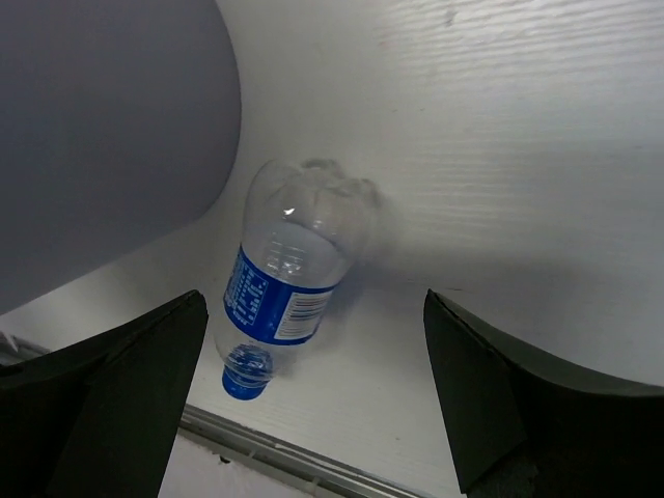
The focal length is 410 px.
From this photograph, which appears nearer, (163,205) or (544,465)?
(544,465)

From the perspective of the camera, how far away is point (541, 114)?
16.8 cm

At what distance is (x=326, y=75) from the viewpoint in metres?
0.204

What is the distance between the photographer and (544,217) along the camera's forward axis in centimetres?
18.1

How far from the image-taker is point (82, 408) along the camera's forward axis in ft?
0.247

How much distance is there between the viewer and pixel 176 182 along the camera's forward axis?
0.697ft

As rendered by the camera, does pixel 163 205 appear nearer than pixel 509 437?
No

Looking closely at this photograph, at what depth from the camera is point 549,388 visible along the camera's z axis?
6.6 centimetres

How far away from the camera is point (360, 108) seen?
202 mm

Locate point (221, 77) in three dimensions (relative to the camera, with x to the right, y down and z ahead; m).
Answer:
(-0.059, -0.094, 0.214)

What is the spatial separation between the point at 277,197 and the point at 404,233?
0.069m

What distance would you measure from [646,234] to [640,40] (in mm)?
74

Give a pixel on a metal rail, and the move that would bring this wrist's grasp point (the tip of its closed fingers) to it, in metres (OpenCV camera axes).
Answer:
(311, 469), offset (-0.010, 0.150, 0.165)

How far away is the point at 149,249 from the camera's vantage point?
31.3 centimetres

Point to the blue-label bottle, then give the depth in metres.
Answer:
[283,279], 0.189 metres

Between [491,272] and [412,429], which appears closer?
[491,272]

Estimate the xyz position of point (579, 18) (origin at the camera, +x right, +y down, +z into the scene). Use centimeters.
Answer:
(9.4, -9.0, 15.2)

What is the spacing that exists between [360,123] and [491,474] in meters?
0.165

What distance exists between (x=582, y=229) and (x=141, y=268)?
303 mm
